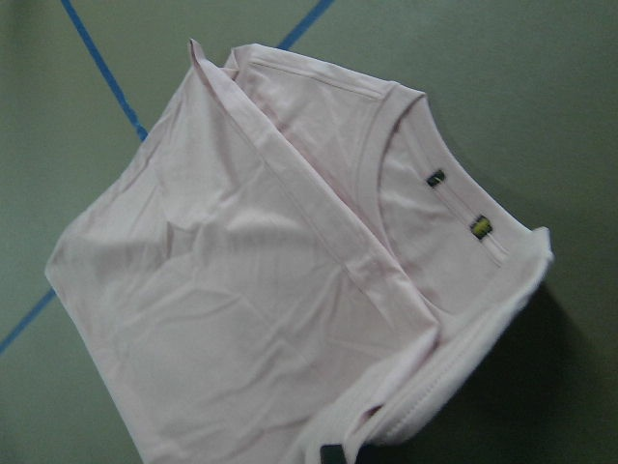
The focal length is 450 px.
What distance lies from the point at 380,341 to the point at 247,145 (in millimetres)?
191

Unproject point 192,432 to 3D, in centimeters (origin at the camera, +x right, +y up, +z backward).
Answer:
(-10.0, -17.2, -38.1)

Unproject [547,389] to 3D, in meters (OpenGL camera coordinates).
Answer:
(0.143, -0.096, -0.270)

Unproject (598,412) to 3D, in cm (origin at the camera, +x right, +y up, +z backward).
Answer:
(16.7, -10.5, -25.7)

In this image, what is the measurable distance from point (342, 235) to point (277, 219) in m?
0.06

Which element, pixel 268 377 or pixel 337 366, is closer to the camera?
pixel 337 366

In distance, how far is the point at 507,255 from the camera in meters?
0.28

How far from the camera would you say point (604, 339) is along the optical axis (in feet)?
0.85

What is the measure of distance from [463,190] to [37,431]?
1.614 ft

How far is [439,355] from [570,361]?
3.51 inches

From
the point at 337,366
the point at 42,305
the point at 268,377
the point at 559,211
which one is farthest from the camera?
the point at 42,305

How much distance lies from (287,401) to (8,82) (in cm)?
50.1

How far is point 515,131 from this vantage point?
286 millimetres

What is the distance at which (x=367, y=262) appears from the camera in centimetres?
32.3

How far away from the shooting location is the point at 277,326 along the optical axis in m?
0.35

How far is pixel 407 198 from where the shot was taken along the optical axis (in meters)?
0.31

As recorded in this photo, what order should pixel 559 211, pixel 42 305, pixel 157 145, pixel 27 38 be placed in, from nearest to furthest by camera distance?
pixel 559 211 < pixel 157 145 < pixel 42 305 < pixel 27 38

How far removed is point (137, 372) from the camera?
41.5 cm

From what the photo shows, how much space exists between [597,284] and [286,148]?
0.763ft

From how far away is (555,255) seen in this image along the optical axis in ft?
0.89

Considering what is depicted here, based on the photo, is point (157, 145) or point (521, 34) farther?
point (157, 145)

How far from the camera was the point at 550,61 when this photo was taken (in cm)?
27.9

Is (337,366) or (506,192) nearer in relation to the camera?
(506,192)
